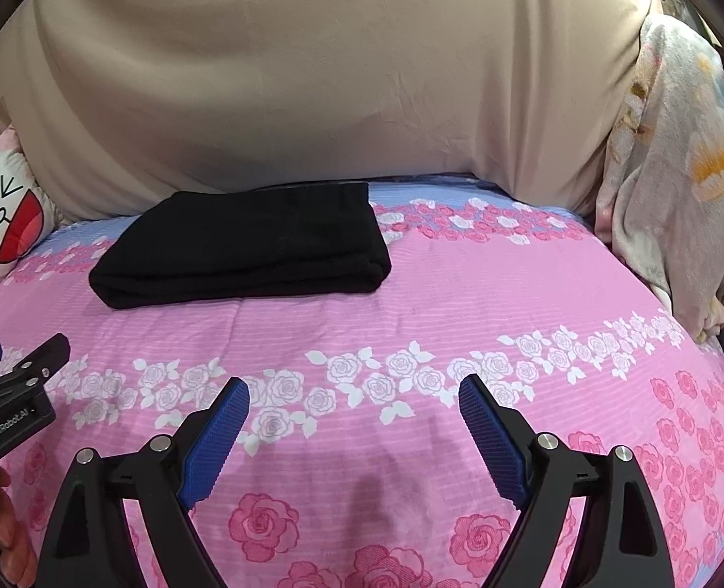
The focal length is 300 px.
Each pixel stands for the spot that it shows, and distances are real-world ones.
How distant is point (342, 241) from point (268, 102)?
0.858 feet

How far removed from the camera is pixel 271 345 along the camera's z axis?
208 millimetres

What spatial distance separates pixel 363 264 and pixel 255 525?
0.687 feet

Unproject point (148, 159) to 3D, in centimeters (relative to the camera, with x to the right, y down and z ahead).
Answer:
(-36.5, -23.6, 37.8)

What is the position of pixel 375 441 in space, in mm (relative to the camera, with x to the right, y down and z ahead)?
(8, 81, 151)

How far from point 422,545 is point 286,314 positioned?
192 millimetres

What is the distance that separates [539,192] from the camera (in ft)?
1.546

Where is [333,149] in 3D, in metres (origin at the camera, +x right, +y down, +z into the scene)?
(-0.042, -0.222, 0.420)

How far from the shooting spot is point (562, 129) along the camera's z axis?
378mm

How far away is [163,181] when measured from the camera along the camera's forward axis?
0.425 metres

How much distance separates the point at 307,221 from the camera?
283mm

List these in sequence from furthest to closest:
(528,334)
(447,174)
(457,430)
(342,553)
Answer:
(447,174)
(528,334)
(457,430)
(342,553)

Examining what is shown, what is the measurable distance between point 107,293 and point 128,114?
12.45 inches

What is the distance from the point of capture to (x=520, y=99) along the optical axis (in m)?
0.364

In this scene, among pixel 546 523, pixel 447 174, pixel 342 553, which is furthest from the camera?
pixel 447 174

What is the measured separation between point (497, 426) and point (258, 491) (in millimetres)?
121

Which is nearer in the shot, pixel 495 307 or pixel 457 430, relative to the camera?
pixel 457 430

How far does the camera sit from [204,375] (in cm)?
18.1

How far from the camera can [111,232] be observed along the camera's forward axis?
413mm

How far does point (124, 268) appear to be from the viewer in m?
0.223

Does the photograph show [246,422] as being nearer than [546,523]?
No

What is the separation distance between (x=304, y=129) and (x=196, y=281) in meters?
0.275
